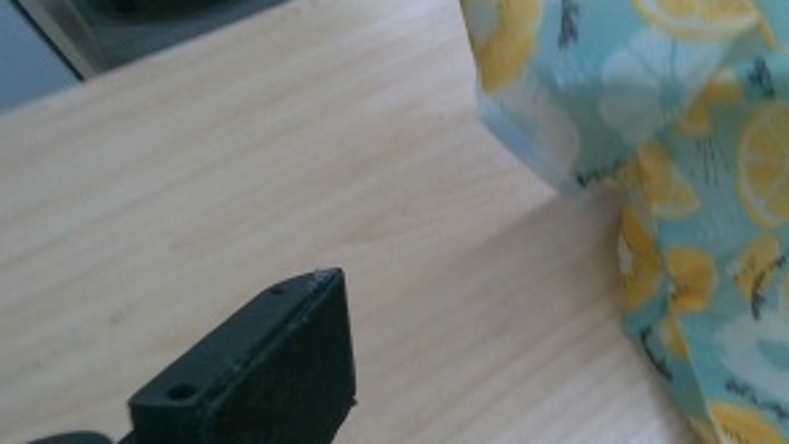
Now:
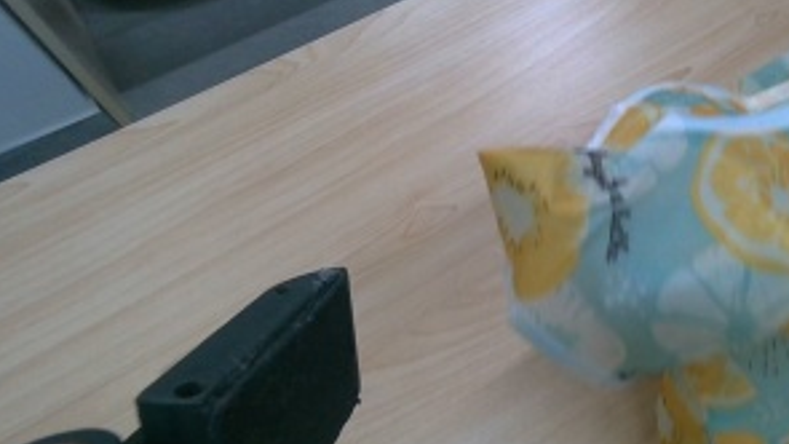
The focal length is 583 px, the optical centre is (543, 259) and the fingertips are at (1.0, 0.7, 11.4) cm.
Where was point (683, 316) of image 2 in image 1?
[622, 88]
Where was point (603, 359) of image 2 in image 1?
[561, 152]
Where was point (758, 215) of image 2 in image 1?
[682, 0]
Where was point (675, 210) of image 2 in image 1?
[615, 5]
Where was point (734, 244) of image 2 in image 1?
[662, 23]
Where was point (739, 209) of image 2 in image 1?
out of view
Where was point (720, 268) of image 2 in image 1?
[652, 43]
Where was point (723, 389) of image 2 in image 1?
[670, 197]
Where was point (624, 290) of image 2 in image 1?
[573, 69]
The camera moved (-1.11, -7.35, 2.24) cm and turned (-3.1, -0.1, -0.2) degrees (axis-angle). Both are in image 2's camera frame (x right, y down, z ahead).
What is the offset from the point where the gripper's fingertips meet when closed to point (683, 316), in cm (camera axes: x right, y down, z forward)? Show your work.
Same point in image 1: (622, 88)
Lens distortion: small
Without the rotation = (622, 88) rotated by (3.1, 0.1, 0.2) degrees = (625, 53)
Shift in y = 53 − 316 = -263 px
Pixels from centre = 53 − 259 = -206 px
Depth = (focal length × move down − pixels from centre × move ahead) ÷ shift = (583 × (-7.35) − (-206) × 2.24) ÷ (-263) = (-4285.05 − (-461.44)) ÷ (-263) = -3823.61 ÷ (-263) = 14.5 cm
Right of the camera = (x − centre x) × depth ÷ focal length = (683 − 543) × 14.5 ÷ 583 = 3.5 cm
Down from the camera = (y − centre y) × depth ÷ focal length = (316 − 259) × 14.5 ÷ 583 = 1.4 cm
From the fingertips = (right, down, depth) − fingertips = (3.5, 1.4, 14.5) − (1.0, 0.7, 11.4) = (2.5, 0.7, 3.1) cm
Would closing now pinch that exact spot? no
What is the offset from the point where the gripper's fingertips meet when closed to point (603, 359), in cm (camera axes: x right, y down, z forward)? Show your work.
Same point in image 1: (561, 152)
Lens distortion: small
Without the rotation = (561, 152) rotated by (3.1, 0.1, 0.2) degrees = (563, 119)
Shift in y = 119 − 359 = -240 px
Pixels from centre = 119 − 259 = -140 px
Depth = (focal length × move down − pixels from centre × move ahead) ÷ shift = (583 × (-7.35) − (-140) × 2.24) ÷ (-240) = (-4285.05 − (-313.6)) ÷ (-240) = -3971.45 ÷ (-240) = 16.5 cm
Right of the camera = (x − centre x) × depth ÷ focal length = (603 − 543) × 16.5 ÷ 583 = 1.7 cm
Down from the camera = (y − centre y) × depth ÷ focal length = (359 − 259) × 16.5 ÷ 583 = 2.8 cm
From the fingertips = (right, down, depth) − fingertips = (1.7, 2.8, 16.5) − (1.0, 0.7, 11.4) = (0.7, 2.1, 5.1) cm
Would closing now pinch that exact spot? no
